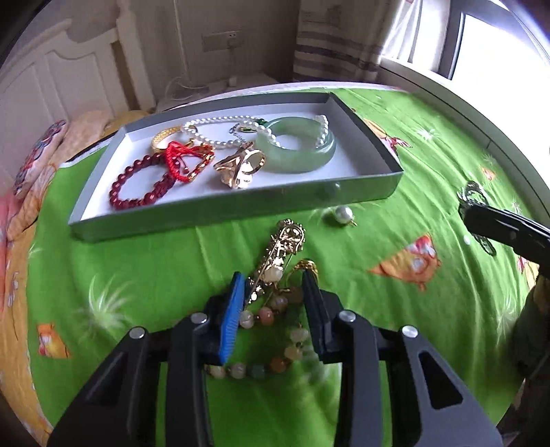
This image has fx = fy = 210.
[request] So how far away from us is the gold ornament at (241,167) in this picture? (in centimeters) Number only.
[reply] 16
[request] How far away does the loose pearl at (344,215) sit from the point where this was shot? (in centimeters) Number only.
[reply] 15
[request] Please report the distance between the lens and the grey jewelry tray at (364,193). (in centimeters) Number only.
[reply] 16
